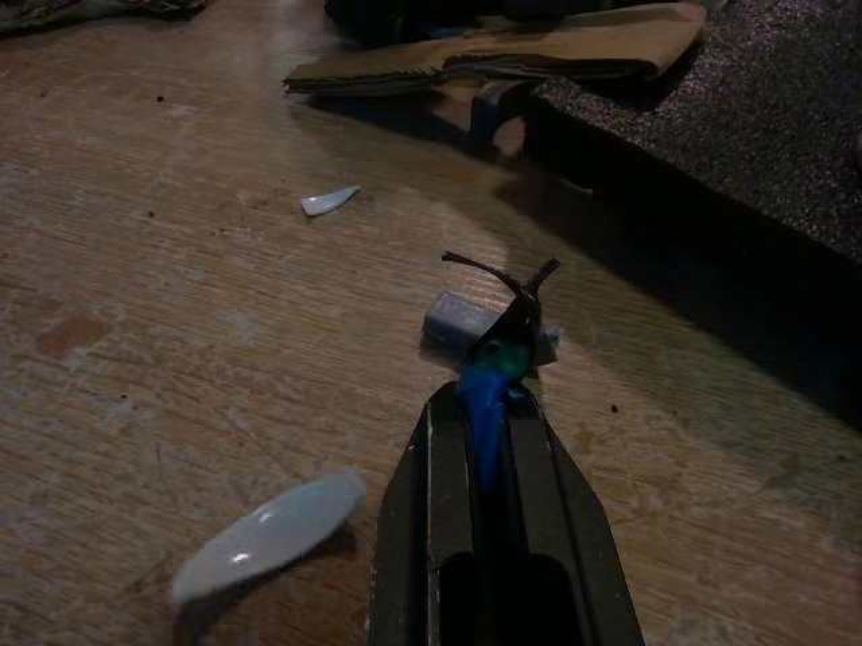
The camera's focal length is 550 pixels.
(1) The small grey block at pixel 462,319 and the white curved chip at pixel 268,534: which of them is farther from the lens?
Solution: small grey block
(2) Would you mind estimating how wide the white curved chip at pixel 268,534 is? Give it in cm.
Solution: 1.1
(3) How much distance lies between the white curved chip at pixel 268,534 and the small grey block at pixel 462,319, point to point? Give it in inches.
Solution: 2.4
